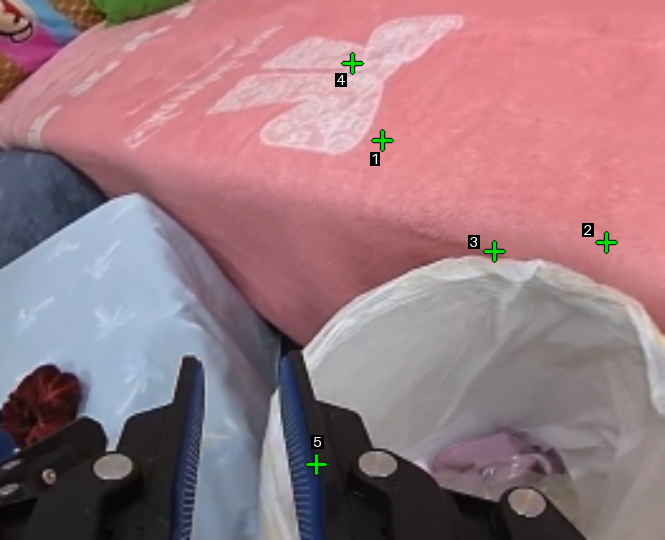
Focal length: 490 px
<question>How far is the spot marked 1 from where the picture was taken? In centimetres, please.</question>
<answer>38.1</answer>
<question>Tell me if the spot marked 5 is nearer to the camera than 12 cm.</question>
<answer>Yes</answer>
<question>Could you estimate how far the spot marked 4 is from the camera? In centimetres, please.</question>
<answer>49.4</answer>
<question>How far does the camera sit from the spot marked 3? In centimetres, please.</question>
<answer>30.2</answer>
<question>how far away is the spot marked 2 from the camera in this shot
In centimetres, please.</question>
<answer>25.9</answer>
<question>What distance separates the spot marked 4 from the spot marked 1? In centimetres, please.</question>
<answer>16.3</answer>
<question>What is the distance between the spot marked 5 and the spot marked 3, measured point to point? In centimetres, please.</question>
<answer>24.6</answer>
